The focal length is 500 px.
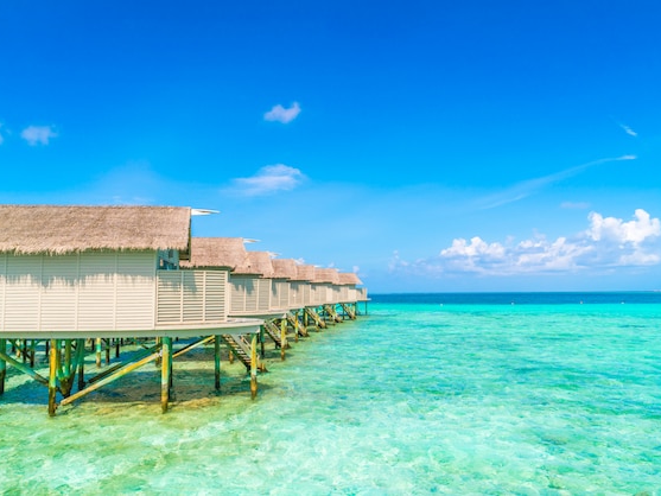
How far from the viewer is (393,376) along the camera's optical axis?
20448 millimetres

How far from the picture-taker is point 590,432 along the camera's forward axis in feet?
43.4

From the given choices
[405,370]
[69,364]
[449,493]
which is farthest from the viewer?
[405,370]

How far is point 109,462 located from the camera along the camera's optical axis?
34.4 feet

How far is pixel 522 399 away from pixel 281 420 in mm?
8458

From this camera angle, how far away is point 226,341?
18097mm

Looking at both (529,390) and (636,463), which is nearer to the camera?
(636,463)

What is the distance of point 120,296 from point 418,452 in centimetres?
820

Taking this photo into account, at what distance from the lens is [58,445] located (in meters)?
11.3

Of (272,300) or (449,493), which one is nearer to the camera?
(449,493)

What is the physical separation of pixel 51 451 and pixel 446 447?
355 inches

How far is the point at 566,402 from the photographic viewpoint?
16.5m

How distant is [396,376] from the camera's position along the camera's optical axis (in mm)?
20497

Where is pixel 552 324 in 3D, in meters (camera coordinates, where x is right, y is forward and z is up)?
(24.60, 55.49, -8.51)

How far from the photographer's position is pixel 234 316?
62.1ft

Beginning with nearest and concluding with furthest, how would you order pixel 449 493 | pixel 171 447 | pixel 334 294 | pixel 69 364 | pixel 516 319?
pixel 449 493, pixel 171 447, pixel 69 364, pixel 334 294, pixel 516 319

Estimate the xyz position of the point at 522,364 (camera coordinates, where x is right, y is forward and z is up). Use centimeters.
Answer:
(943, 2454, -575)

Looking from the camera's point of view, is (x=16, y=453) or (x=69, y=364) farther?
(x=69, y=364)

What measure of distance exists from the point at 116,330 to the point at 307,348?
60.1ft

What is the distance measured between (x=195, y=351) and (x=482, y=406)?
16.1m

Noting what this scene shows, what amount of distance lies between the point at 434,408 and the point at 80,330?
1032cm

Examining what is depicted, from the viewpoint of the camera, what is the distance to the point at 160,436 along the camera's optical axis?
1204cm

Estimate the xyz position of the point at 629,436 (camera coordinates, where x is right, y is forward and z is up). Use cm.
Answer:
(776, 1301, -489)
